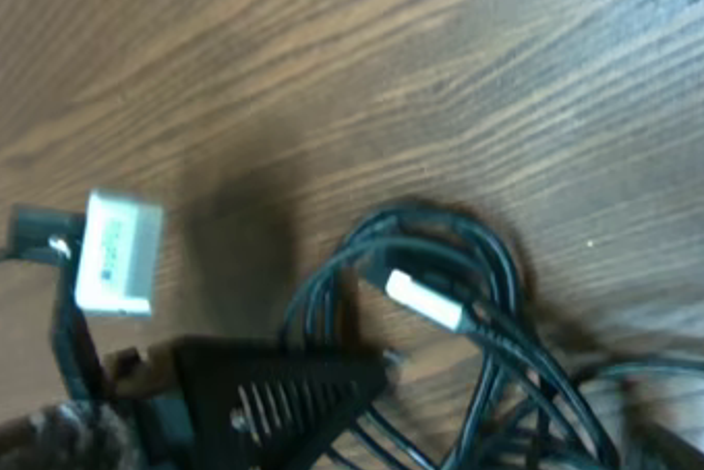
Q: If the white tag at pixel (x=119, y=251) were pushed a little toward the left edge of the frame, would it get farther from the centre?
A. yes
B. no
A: A.
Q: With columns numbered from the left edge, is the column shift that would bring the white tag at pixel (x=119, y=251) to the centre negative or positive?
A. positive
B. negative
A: A.
